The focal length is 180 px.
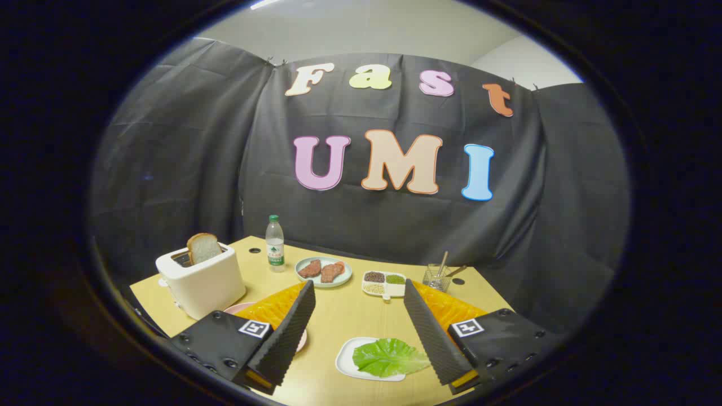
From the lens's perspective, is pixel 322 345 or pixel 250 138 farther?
pixel 250 138

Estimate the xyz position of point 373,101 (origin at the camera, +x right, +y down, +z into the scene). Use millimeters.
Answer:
(35, -652, 805)

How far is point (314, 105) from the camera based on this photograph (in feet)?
2.781

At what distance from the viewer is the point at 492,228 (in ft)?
2.520

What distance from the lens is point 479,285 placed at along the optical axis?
1.876ft

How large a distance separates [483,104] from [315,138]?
96.8cm

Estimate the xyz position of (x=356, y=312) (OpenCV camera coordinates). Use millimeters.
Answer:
(-28, 322, 434)

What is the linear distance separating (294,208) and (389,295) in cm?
70.8

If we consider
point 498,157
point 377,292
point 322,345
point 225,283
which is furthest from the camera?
point 498,157

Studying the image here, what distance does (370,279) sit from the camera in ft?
1.988

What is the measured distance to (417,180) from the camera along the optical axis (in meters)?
0.838

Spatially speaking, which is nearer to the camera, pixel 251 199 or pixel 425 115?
pixel 425 115

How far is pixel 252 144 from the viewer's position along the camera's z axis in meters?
0.878

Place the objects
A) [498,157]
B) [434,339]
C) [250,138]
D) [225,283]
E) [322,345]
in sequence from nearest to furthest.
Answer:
1. [434,339]
2. [322,345]
3. [225,283]
4. [498,157]
5. [250,138]

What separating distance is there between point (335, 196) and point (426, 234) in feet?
1.645

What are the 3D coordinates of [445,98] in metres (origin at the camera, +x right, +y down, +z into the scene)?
(0.425, -0.688, 0.746)

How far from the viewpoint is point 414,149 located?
0.816 metres

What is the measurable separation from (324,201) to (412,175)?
462mm

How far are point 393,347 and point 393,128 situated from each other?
3.126 feet

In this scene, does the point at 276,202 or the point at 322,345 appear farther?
the point at 276,202

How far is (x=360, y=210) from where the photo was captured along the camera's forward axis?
0.907m

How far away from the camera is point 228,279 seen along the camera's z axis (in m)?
0.331

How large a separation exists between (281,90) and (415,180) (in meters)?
1.057
